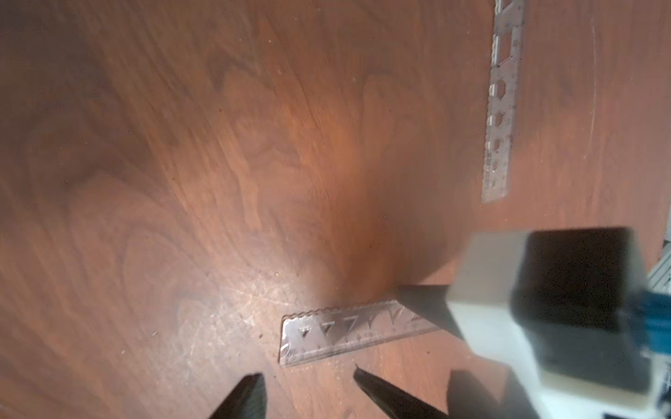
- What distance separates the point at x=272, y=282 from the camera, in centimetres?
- 17.5 centimetres.
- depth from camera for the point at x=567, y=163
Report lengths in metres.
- 0.273 metres.
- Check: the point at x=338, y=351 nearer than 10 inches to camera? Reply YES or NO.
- YES.
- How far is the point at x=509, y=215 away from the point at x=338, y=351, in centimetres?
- 17.4 centimetres.
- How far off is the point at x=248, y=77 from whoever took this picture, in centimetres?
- 14.3 centimetres.
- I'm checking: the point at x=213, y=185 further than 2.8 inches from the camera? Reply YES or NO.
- YES.
